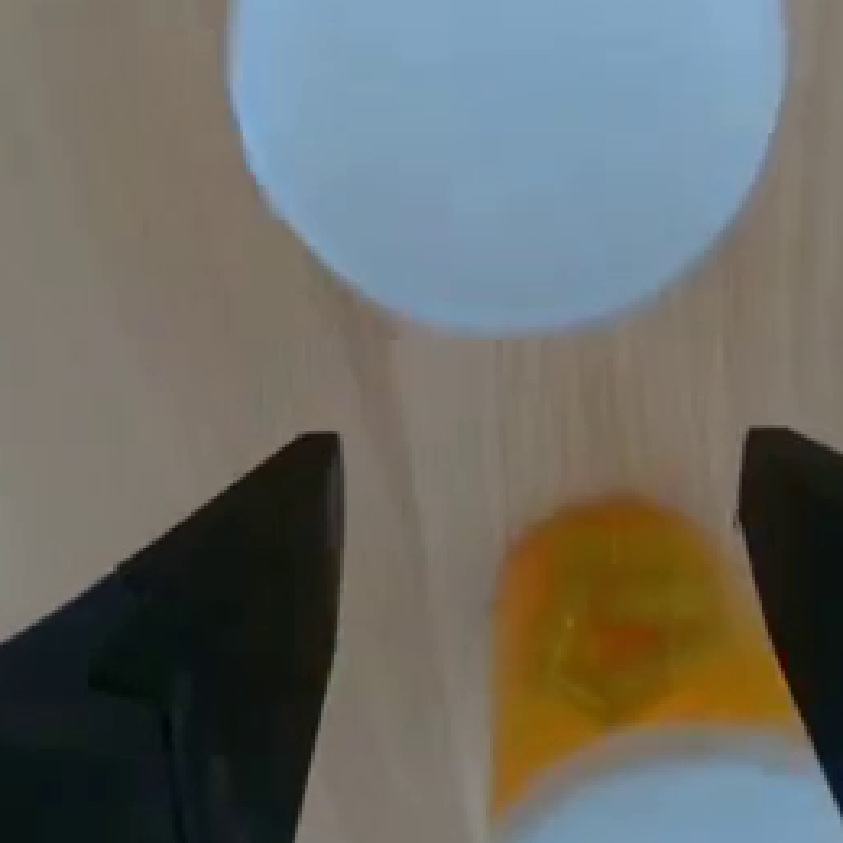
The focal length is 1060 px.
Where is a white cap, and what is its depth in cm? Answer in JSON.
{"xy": [504, 37], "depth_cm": 8.6}
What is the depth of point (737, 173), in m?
0.088
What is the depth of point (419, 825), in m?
0.231
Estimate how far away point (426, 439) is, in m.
0.210
